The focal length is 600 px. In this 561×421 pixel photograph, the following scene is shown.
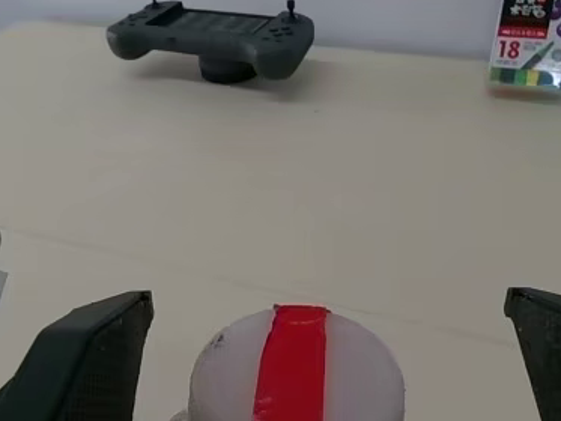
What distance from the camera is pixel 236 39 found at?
0.569 meters

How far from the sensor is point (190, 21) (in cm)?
62.6

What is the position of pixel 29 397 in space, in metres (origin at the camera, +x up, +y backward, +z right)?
(-0.021, -0.064, -0.028)

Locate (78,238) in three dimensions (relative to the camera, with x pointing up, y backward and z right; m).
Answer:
(-0.020, -0.417, -0.142)

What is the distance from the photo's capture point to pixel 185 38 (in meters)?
0.591

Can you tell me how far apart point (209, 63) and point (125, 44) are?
0.289ft

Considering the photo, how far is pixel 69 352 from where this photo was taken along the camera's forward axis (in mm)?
71

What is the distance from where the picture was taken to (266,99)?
1.918 ft

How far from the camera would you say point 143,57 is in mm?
686

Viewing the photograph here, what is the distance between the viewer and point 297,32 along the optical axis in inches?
22.31

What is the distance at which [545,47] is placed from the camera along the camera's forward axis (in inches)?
20.81

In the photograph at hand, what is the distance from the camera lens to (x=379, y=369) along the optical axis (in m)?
0.095

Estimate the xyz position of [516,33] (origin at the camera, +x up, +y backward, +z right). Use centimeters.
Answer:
(15.6, -53.5, 20.9)
